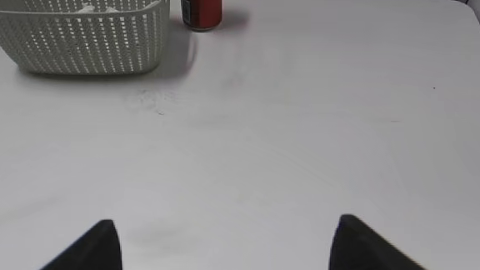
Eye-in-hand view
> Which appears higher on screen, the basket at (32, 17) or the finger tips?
the basket at (32, 17)
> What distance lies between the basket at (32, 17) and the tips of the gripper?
395 millimeters
